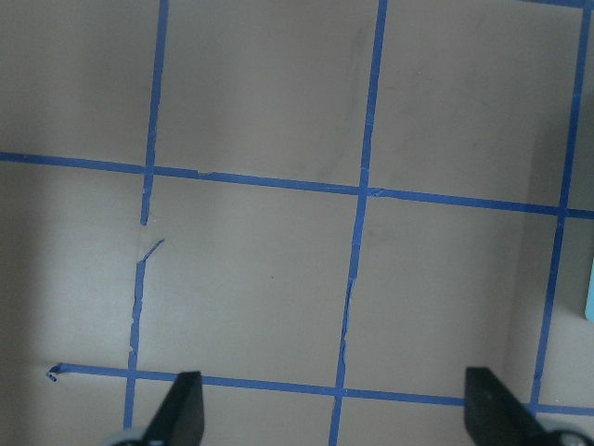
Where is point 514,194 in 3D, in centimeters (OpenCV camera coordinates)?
(25.0, -3.0, 50.5)

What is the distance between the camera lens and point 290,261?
503 millimetres

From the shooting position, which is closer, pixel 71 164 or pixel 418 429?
pixel 71 164

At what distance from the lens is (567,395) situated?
20.59 inches

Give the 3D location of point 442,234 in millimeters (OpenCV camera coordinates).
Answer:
(165, 17, 506)

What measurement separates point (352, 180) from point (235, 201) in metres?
0.138

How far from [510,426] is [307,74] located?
0.439m

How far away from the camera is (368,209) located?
0.501 m

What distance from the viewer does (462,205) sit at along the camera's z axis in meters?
0.504

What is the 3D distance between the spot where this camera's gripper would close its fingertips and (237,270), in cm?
35.3

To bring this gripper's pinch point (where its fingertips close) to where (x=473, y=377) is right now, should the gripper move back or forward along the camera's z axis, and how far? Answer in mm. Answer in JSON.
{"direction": "back", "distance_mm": 21}

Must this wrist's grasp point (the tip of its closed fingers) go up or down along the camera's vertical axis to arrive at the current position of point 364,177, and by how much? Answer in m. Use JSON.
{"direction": "up", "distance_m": 0.110}

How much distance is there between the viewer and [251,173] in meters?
0.494

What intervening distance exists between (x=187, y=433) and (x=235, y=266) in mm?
378

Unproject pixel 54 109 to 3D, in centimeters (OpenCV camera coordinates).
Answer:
(-28.0, -12.5, 48.3)

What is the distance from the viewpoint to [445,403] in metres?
0.519

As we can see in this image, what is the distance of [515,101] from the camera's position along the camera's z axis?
1.634ft

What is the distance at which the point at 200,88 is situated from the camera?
48.7cm

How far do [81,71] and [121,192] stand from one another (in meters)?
0.143

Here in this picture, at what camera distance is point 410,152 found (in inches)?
19.63

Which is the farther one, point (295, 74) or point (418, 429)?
point (418, 429)

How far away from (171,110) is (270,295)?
9.48 inches

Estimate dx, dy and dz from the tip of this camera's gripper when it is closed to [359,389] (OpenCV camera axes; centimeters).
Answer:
(5.8, 14.4, 35.5)

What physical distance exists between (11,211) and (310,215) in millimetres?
342
